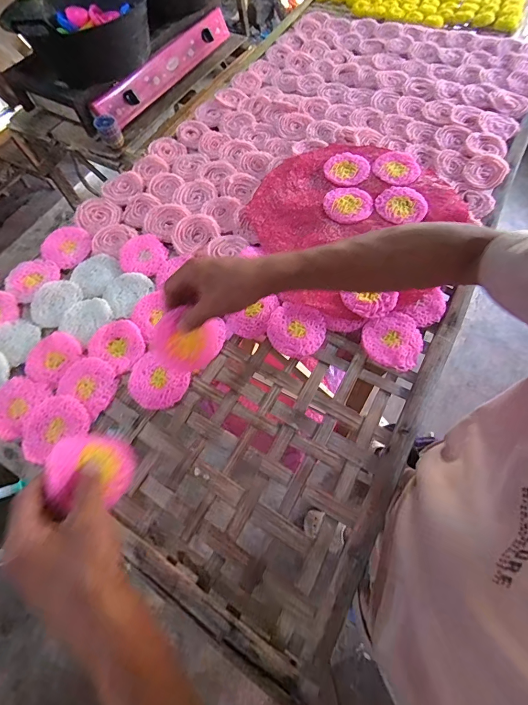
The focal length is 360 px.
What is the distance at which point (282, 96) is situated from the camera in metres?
0.682

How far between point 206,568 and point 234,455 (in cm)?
10.8

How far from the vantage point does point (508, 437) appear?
13.11 inches

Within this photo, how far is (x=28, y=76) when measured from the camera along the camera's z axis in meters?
0.952

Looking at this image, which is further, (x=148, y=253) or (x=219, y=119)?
(x=219, y=119)

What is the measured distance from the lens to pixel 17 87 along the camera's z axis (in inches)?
39.50

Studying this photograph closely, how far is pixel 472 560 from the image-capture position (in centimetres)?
29.4

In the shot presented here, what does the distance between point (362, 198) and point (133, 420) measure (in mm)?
464

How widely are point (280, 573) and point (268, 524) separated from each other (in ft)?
0.143

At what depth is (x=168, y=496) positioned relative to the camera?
459mm

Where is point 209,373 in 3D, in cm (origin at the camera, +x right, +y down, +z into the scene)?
(-7.1, 1.9, 50.0)

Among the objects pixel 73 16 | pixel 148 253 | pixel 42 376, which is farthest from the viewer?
pixel 73 16

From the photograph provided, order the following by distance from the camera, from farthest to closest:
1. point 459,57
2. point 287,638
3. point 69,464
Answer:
point 459,57 → point 287,638 → point 69,464

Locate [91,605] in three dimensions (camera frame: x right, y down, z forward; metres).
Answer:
(-0.117, 0.165, 0.295)

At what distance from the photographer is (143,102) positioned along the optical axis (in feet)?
3.343

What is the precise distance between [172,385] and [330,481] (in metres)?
0.222

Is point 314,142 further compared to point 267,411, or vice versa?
point 314,142

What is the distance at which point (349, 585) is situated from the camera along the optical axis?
1.335ft

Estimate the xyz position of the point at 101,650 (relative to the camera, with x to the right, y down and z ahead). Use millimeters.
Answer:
(-105, 187, 289)

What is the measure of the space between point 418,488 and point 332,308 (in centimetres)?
23.2

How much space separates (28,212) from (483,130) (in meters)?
2.087

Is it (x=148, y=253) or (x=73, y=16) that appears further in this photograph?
(x=73, y=16)

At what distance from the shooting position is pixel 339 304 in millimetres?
494
